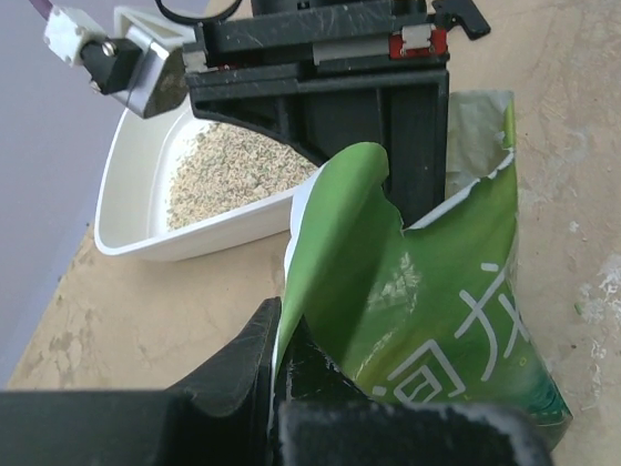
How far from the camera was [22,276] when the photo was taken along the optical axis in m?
0.62

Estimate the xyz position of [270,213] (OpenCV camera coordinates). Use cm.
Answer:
(-3.8, -1.8, 40.1)

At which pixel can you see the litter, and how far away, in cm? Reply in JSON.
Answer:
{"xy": [235, 166], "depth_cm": 51.1}

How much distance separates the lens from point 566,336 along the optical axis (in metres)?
0.30

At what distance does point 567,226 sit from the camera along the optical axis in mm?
330

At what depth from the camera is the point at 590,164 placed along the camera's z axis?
0.34 metres

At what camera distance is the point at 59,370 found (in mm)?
542

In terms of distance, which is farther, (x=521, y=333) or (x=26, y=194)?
(x=26, y=194)

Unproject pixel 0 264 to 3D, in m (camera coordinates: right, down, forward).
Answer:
(-0.434, 0.044, 0.593)

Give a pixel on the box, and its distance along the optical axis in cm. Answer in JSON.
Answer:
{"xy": [139, 211], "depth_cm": 55.1}

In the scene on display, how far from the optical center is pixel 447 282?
14.2 centimetres

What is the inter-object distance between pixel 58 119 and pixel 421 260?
0.67 meters

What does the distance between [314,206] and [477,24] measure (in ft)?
1.42

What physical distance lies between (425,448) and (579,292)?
0.33 metres

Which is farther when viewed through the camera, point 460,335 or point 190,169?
point 190,169

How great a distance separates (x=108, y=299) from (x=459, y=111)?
1.684 ft

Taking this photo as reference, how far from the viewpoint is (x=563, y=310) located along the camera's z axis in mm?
307

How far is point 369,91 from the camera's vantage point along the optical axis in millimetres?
162

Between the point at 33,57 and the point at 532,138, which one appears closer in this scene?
the point at 532,138
